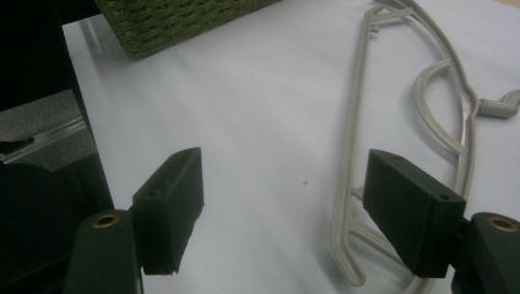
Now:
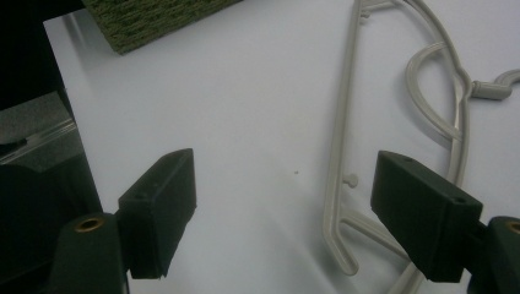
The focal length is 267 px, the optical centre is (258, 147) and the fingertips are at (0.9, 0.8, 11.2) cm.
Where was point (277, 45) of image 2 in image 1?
[288, 57]
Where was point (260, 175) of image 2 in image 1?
[269, 184]
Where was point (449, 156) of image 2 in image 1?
[455, 172]
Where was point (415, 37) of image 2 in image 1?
[423, 53]
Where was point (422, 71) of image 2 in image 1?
[430, 87]
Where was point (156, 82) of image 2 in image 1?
[169, 89]
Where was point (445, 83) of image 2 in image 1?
[452, 100]
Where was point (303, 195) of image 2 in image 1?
[312, 206]
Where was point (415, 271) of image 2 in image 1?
[420, 284]
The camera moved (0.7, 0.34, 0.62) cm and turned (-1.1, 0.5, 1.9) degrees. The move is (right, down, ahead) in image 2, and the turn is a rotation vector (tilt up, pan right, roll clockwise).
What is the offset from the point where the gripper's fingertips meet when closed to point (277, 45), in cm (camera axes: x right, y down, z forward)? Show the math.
Same point in image 1: (288, 57)
Lens distortion: small
Without the rotation = (288, 57) rotated by (1.1, -0.5, -1.9) degrees = (283, 50)
Disparity in x = 283 − 277 = 6 px, too small to triangulate
Depth by eye ≈ 30.2 cm
Right of the camera = (x − centre x) × depth ÷ focal length = (277 − 258) × 30.2 ÷ 267 = 2.1 cm
Down from the camera = (y − centre y) × depth ÷ focal length = (45 − 147) × 30.2 ÷ 267 = -11.5 cm
From the fingertips = (right, down, depth) − fingertips = (2.1, -11.5, 30.2) − (0.9, 0.8, 11.2) = (1.2, -12.3, 19.0) cm
Is that point where the fingertips would close? no
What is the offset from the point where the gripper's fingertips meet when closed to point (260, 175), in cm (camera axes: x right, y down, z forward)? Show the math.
Same point in image 1: (269, 184)
Lens distortion: small
Without the rotation = (269, 184) rotated by (1.1, -0.5, -1.9) degrees = (268, 178)
Disparity in x = 268 − 260 = 8 px, too small to triangulate
Depth by eye ≈ 20.7 cm
Right of the camera = (x − centre x) × depth ÷ focal length = (260 − 258) × 20.7 ÷ 267 = 0.2 cm
Down from the camera = (y − centre y) × depth ÷ focal length = (175 − 147) × 20.7 ÷ 267 = 2.2 cm
From the fingertips = (right, down, depth) − fingertips = (0.2, 2.2, 20.7) − (0.9, 0.8, 11.2) = (-0.7, 1.4, 9.5) cm
Is that point where the fingertips would close? no
